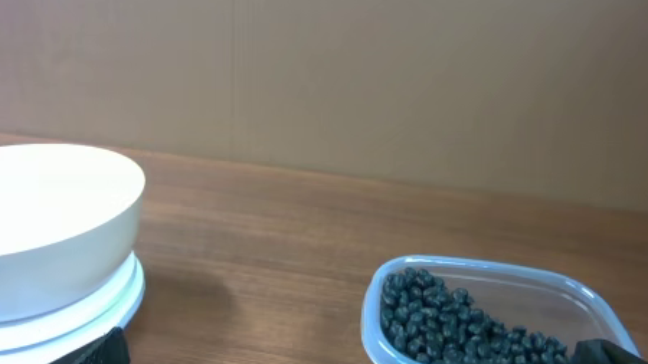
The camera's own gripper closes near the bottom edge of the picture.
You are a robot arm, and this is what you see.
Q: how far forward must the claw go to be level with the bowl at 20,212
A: 256mm
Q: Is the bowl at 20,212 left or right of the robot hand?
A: left
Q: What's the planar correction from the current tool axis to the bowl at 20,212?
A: left 271mm, down 100mm
